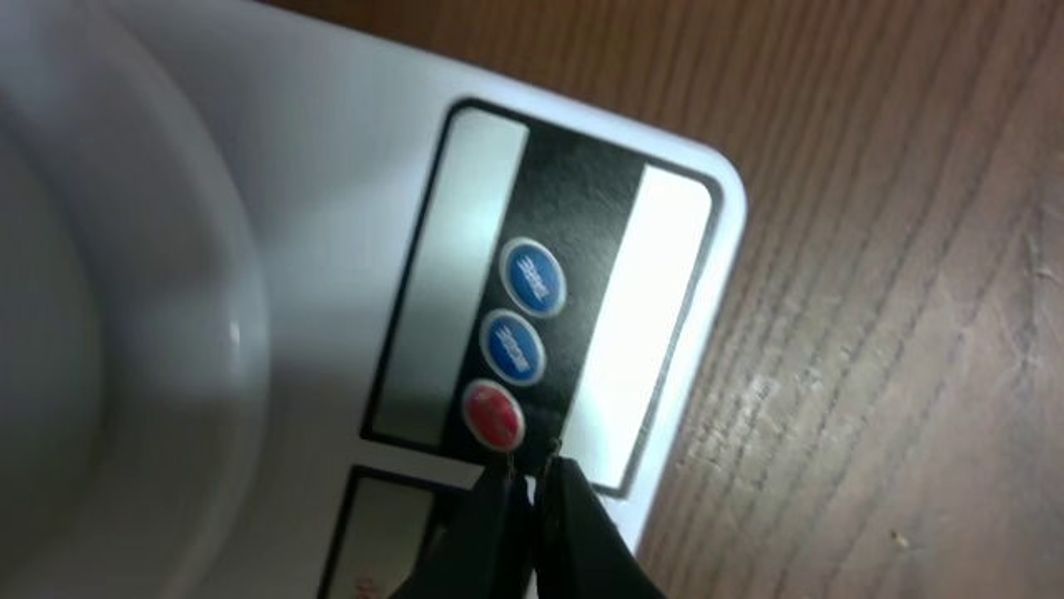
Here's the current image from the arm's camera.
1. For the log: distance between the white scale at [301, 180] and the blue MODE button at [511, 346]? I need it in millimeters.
Approximately 50 mm.
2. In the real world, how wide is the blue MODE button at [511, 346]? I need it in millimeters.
Approximately 12 mm.
